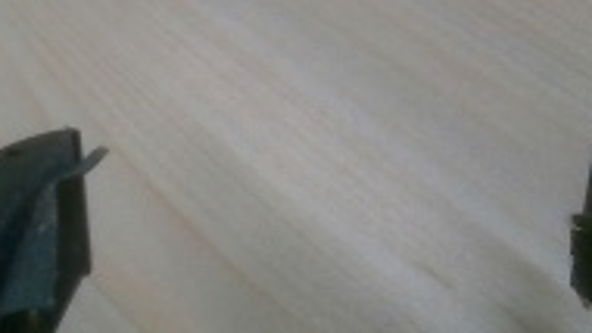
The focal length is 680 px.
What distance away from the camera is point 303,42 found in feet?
0.492

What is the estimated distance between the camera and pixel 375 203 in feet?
0.438

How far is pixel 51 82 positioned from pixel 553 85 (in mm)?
109

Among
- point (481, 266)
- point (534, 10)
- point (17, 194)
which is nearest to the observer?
point (17, 194)

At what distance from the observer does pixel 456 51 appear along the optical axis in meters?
0.145

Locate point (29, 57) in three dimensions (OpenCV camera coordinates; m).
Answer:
(-0.063, -0.026, 0.156)

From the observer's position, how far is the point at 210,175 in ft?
0.457

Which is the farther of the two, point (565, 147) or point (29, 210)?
point (565, 147)

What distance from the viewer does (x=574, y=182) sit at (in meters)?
0.131

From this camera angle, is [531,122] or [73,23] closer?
[531,122]

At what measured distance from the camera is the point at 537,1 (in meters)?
0.148

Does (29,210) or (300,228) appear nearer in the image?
(29,210)

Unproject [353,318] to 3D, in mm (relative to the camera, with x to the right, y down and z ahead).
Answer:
(10, 27, 125)

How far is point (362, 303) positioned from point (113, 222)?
5.2cm

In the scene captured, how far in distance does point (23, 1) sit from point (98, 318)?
0.083m

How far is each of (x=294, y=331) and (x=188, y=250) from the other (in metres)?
0.026

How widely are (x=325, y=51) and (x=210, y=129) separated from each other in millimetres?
31

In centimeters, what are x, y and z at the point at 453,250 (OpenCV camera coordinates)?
(2.9, 1.5, 12.8)

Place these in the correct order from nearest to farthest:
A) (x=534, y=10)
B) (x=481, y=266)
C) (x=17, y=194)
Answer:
1. (x=17, y=194)
2. (x=481, y=266)
3. (x=534, y=10)

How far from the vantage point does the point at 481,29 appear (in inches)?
5.76

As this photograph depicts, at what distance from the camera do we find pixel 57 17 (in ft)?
0.523

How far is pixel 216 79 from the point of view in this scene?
148mm

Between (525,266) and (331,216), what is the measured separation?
36mm
